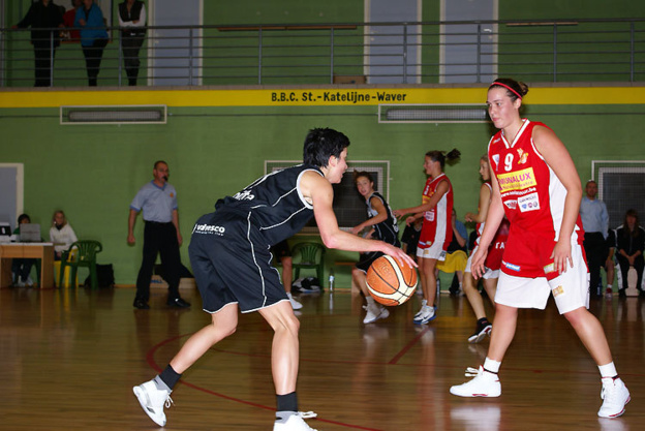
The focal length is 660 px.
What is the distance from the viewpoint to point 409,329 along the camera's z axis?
7.58 meters

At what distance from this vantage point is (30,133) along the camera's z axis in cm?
1341

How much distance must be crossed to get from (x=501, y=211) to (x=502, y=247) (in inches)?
80.9

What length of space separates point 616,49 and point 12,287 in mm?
12828

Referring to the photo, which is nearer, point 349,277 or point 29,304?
point 29,304

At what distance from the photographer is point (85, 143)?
43.7 ft

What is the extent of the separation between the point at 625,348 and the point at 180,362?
15.2 ft

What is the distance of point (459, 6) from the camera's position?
14109mm

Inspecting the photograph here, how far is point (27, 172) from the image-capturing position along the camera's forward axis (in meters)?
13.4

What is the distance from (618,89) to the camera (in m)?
12.1

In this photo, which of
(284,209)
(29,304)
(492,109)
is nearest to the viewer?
(284,209)

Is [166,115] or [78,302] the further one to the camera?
[166,115]

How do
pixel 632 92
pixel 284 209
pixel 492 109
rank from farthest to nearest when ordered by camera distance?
pixel 632 92 → pixel 492 109 → pixel 284 209

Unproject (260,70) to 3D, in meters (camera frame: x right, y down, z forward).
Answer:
(-1.31, -3.08, 13.99)

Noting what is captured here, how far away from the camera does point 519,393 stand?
4602 millimetres

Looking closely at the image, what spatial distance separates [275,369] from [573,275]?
193 cm

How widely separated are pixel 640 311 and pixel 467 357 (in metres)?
4.90

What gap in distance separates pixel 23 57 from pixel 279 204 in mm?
13759

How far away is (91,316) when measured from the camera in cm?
845

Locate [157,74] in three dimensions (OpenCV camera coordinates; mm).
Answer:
(-3706, -3160, 14781)

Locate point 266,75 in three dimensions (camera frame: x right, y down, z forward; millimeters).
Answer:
(-1166, -2889, 13617)

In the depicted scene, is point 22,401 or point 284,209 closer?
point 284,209

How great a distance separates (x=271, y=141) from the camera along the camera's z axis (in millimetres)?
12922
